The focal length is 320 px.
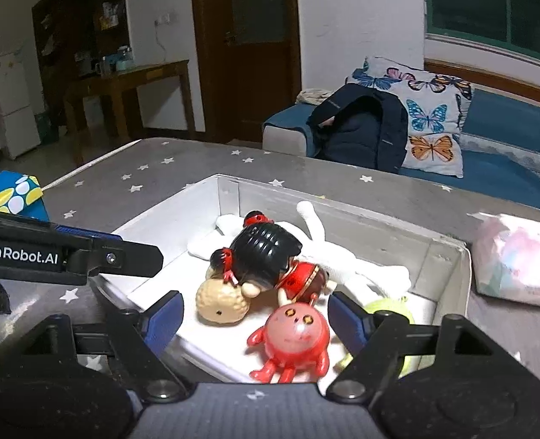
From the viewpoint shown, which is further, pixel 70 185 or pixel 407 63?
pixel 407 63

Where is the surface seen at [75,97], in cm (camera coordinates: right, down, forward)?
(-156.4, -99.9, 208.0)

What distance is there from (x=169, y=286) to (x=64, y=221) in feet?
0.874

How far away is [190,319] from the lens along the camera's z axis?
0.267 m

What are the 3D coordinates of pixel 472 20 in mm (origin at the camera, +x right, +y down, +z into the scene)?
(1500, -1446, 1612)

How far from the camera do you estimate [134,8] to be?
7.267 ft

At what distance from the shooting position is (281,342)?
200 mm

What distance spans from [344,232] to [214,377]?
0.618ft

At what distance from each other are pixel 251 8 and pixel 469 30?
1.665 metres

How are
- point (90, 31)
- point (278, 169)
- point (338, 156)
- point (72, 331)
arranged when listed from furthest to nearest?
point (90, 31) → point (338, 156) → point (278, 169) → point (72, 331)

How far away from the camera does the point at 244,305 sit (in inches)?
9.79

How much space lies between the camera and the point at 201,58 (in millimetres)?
2204

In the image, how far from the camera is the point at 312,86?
193.5 cm

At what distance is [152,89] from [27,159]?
209.4 cm

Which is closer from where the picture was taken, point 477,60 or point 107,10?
point 477,60

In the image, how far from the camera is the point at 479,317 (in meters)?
0.248

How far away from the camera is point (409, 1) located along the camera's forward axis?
1.365 meters

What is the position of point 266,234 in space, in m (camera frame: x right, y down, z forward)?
(-0.003, 0.012, 0.246)

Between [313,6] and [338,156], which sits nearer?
[338,156]

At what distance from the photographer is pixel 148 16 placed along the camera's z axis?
2.205 metres

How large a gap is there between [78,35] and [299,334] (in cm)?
423.4

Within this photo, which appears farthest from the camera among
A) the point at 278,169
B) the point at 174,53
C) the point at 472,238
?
the point at 174,53

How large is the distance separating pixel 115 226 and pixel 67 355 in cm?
39.2
